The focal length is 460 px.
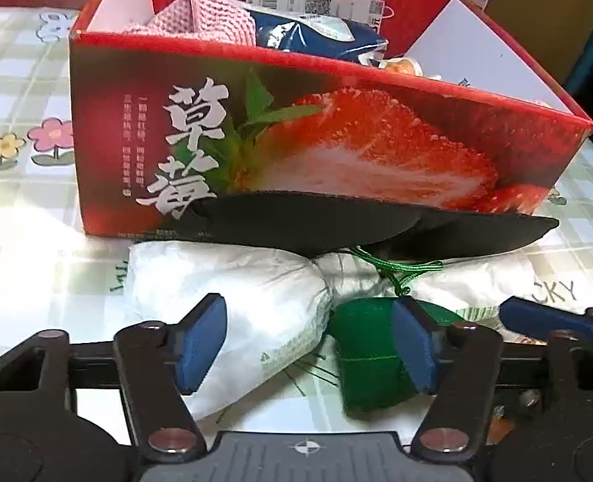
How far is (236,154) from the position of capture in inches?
8.52

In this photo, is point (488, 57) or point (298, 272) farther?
point (488, 57)

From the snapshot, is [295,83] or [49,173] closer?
[295,83]

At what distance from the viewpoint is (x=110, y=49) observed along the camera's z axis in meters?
0.164

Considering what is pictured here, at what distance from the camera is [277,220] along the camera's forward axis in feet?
0.705

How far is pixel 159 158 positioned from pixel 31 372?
14.6cm

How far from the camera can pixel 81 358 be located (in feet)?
0.288

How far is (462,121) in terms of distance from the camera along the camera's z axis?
22.1cm

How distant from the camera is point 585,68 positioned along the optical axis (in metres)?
0.669

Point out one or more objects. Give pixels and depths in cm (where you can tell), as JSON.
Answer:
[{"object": "green pouch", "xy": [365, 364]}, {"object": "pink knitted cloth", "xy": [206, 18], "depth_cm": 22.9}, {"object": "blue-and-white packet", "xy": [317, 39], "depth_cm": 26.5}, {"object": "box", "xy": [317, 147], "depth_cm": 22.0}, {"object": "white soft packet", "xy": [243, 302], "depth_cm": 20.5}]

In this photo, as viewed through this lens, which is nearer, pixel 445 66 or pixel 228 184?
pixel 228 184

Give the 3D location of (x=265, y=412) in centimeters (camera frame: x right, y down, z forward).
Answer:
(-1.5, 8.3, 21.3)

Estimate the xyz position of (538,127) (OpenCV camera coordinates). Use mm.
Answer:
(139, -62, 232)

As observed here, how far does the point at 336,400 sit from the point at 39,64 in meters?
0.360

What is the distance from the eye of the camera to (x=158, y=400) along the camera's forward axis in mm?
73

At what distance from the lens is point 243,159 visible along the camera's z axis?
0.718 feet

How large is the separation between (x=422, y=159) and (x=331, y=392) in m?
0.130
